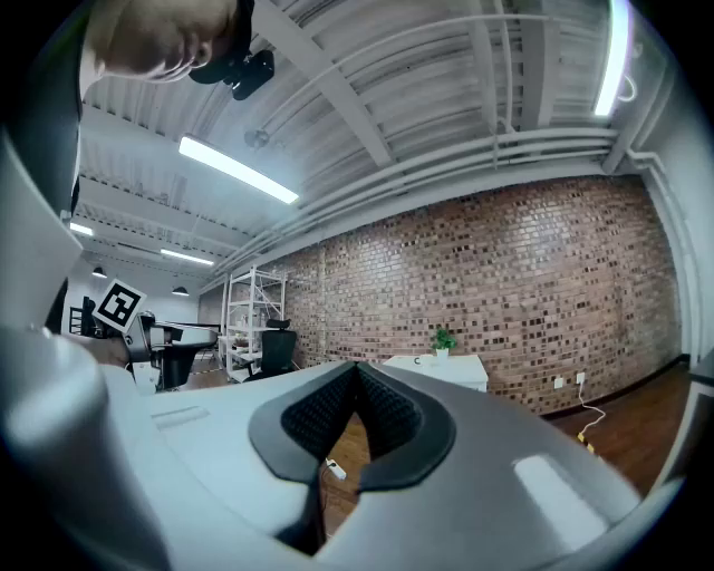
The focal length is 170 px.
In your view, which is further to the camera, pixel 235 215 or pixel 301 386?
pixel 235 215

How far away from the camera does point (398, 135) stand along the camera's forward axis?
1.420 metres

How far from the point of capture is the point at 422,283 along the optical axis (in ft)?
5.428

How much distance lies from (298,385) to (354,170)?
91.79 inches

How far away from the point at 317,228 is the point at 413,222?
154.3cm

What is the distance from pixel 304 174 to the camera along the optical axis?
1.934 metres

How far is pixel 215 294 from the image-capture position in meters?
4.463

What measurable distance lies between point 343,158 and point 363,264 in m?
1.306

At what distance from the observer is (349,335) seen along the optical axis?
198.9 cm

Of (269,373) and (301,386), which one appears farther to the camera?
(269,373)

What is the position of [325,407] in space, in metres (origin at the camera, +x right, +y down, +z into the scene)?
(-0.017, 0.065, 0.074)

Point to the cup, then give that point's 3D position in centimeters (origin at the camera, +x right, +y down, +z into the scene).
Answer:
(417,360), at (47.2, 61.8, 121.2)

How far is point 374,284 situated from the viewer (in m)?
1.936

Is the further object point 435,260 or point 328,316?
point 328,316

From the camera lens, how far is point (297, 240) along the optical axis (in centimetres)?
286.1

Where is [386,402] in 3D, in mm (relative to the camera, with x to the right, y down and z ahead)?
(15, 61, 75)

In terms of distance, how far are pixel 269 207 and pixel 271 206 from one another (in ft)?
0.169

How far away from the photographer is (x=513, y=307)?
1.169 meters
